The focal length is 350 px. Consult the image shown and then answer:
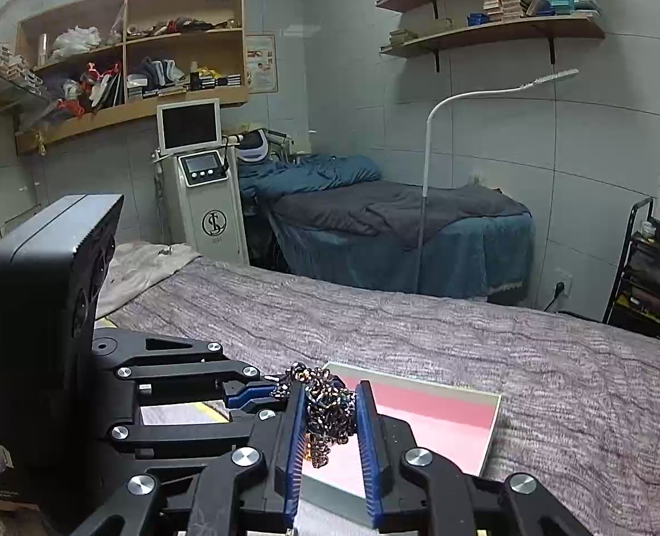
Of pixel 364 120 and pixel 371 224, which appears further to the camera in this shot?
pixel 364 120

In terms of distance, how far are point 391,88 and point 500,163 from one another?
0.935 m

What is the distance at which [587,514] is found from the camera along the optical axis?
0.180 meters

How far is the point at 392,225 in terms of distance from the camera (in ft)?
3.594

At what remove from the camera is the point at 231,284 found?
0.763 metres

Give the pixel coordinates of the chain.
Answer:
(327, 411)

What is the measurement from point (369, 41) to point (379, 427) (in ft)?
8.226

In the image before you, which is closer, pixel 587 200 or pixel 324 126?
pixel 587 200

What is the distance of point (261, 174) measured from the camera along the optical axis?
200.4 centimetres

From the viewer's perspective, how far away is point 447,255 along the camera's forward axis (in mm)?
1031

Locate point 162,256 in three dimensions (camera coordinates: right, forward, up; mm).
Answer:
(-497, 941, 42)

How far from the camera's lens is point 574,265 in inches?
46.05

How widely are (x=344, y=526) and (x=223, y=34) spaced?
7.402ft

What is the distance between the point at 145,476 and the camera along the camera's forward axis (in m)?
0.064

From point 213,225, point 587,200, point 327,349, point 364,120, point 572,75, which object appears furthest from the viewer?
point 364,120

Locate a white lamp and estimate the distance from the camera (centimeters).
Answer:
[427,149], 93.2 centimeters

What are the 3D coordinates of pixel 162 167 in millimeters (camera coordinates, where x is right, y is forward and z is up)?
(-885, 1640, 554)

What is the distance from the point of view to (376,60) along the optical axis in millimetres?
1999

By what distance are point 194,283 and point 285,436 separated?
0.734 metres
